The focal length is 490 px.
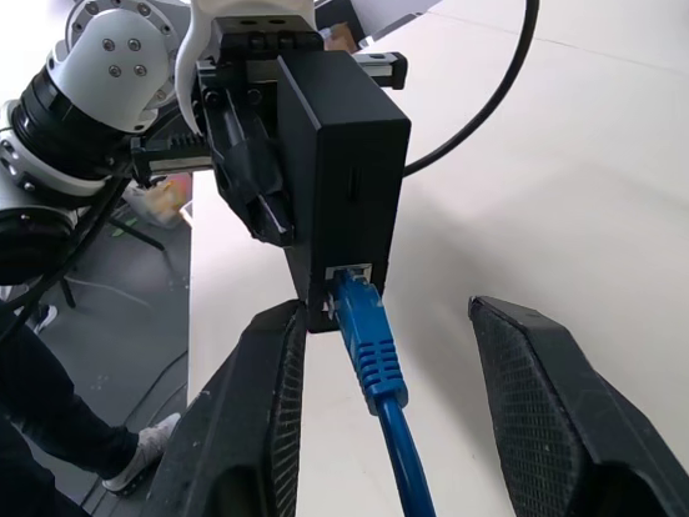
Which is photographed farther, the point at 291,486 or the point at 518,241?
the point at 518,241

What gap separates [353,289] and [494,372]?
0.041 m

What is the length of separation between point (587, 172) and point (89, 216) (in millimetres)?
288

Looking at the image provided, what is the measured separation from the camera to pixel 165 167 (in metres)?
0.188

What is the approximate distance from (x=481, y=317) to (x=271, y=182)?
0.063 m

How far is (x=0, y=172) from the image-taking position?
0.247 meters

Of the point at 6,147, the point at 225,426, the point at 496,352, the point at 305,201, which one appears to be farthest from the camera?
the point at 6,147

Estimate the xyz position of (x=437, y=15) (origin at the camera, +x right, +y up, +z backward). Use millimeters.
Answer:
(122, 318, -650)

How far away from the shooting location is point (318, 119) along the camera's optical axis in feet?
0.337

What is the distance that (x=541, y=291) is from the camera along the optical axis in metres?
0.241

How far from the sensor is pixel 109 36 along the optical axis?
0.213 meters

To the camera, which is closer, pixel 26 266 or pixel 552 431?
pixel 552 431

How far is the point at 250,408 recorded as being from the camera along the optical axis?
0.205ft

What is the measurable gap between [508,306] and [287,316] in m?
0.041

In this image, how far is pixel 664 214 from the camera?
9.56 inches

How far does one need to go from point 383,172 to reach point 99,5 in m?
0.179

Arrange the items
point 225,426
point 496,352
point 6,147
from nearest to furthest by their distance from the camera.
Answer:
point 225,426 → point 496,352 → point 6,147

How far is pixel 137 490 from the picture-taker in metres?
1.115

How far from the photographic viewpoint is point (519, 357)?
7.5cm

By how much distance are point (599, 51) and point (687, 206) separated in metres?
0.196

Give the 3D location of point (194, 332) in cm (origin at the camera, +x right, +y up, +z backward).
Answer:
(-10.3, -5.1, -33.4)

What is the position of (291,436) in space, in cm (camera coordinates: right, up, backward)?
(-0.8, -2.5, -6.9)
